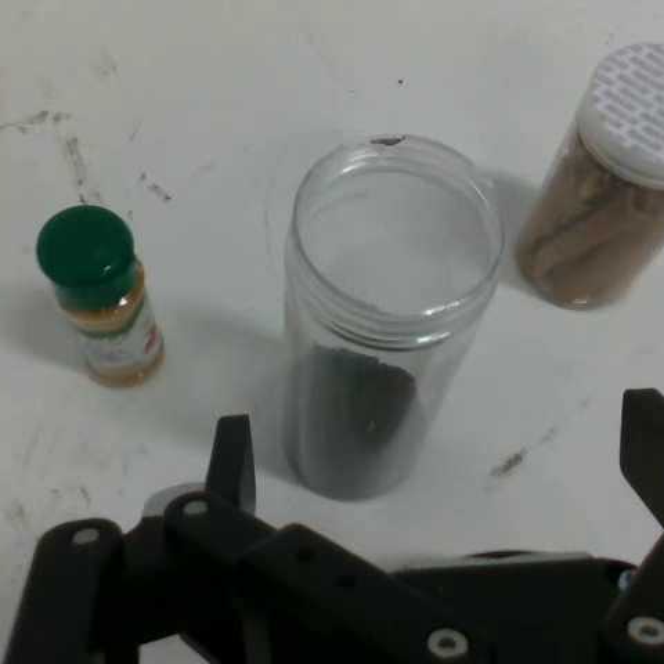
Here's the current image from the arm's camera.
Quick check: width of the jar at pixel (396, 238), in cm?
5.8 cm.
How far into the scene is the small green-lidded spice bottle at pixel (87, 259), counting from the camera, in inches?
12.5 in.
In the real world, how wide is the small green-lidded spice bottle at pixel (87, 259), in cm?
3.4 cm.
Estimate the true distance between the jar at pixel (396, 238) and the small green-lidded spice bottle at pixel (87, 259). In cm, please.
13.5 cm.
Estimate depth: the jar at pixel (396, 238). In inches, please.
9.3 in.
